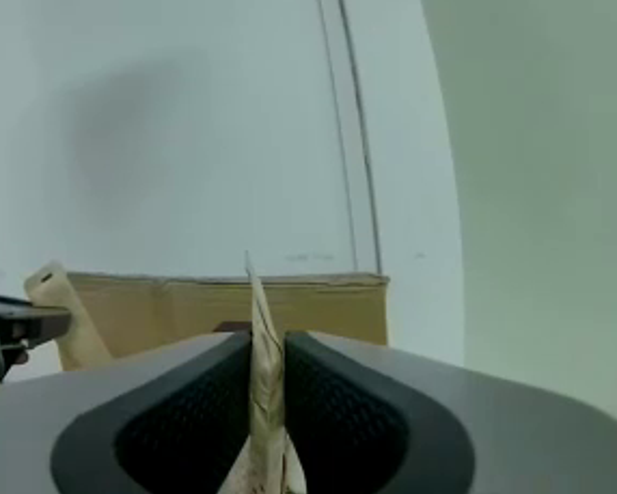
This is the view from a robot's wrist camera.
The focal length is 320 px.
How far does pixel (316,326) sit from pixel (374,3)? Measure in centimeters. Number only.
40.1
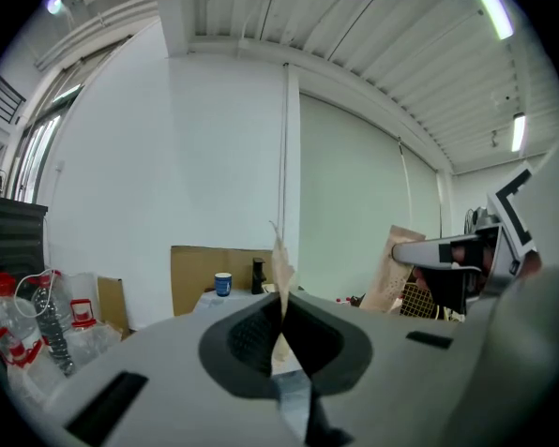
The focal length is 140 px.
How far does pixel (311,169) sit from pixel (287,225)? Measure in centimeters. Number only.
57.6
